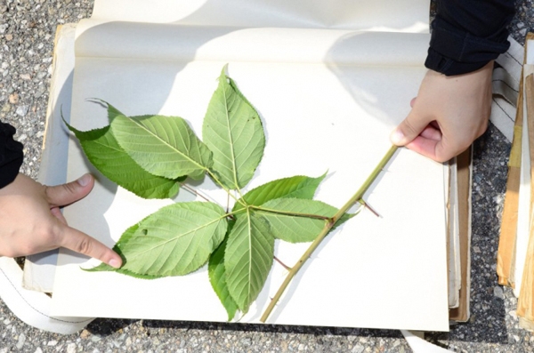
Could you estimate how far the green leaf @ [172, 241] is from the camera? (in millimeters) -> Around 949 mm.
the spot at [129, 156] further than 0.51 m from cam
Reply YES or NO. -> YES.
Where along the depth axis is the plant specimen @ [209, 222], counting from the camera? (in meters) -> Around 0.96 m.
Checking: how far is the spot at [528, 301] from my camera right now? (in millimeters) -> Around 1010 mm.
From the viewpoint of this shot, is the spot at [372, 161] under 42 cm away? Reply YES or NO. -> NO.
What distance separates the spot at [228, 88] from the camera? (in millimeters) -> Around 983 mm.
